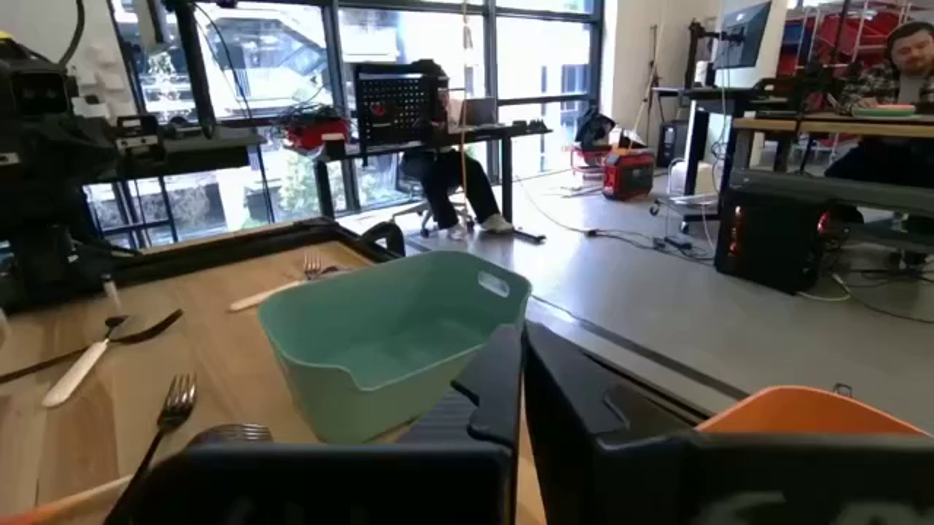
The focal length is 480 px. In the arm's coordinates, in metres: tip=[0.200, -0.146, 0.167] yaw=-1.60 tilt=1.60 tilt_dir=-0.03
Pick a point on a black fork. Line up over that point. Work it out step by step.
Black fork: pixel (183, 388)
Where the gripper would land: below the picture
Error right in the picture: about -0.272 m
Error up in the picture: about 0.256 m
Picture right, in the arm's axes = (cos(yaw), sin(yaw)) = (cos(-1.60), sin(-1.60)) = (-0.029, -1.000)
Picture up, in the arm's axes = (-sin(yaw), cos(yaw)) = (1.000, -0.029)
Move = error right * picture right + error up * picture up = -0.272 * (-0.029, -1.000) + 0.256 * (1.000, -0.029) = (0.264, 0.265) m
New position = tip + move = (0.200, -0.146) + (0.264, 0.265) = (0.464, 0.119) m
Length of the move = sqrt(0.264^2 + 0.265^2) = 0.374 m
Lined up already (within 0.02 m)? 0.374 >= 0.02, so no
